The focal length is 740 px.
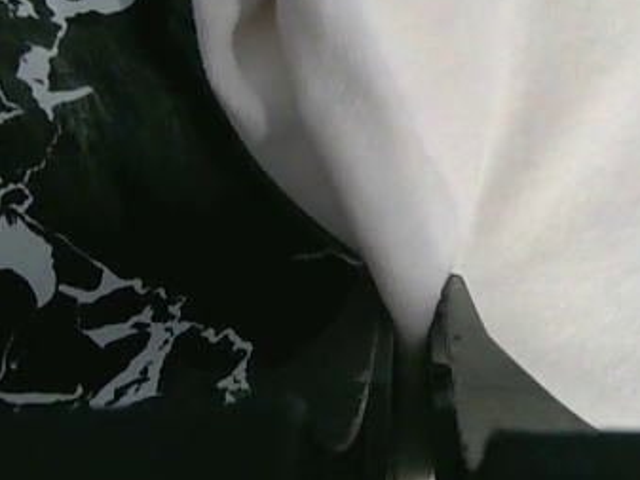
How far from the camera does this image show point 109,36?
111 millimetres

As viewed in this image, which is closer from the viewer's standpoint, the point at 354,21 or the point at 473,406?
the point at 473,406

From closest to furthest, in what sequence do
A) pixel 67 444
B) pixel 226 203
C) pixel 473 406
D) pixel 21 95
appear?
pixel 67 444
pixel 473 406
pixel 21 95
pixel 226 203

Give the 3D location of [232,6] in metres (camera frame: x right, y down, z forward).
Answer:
(-0.013, -0.035, 0.111)

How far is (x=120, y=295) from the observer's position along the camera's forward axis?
0.123 metres

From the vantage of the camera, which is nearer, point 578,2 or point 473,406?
point 473,406

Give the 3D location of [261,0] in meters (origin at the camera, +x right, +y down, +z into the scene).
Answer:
(-0.009, -0.036, 0.112)

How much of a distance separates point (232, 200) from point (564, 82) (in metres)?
0.069

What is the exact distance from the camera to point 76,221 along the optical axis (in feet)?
0.379

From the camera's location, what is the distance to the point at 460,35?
0.125 m

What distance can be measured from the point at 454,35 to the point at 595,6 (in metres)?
0.037

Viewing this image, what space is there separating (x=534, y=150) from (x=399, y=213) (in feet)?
0.130

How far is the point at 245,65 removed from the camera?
115 mm

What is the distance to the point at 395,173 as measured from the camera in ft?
0.391

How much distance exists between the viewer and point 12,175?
108 mm

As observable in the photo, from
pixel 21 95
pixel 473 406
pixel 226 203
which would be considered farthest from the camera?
pixel 226 203

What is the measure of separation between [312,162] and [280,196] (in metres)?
0.021

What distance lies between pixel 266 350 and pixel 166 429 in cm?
10.9

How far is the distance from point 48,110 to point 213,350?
1.99 inches

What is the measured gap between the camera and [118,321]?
0.124 m

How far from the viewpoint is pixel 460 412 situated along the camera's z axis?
0.256 feet

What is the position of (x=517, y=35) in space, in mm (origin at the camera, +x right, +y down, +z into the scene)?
(37, -38, 133)
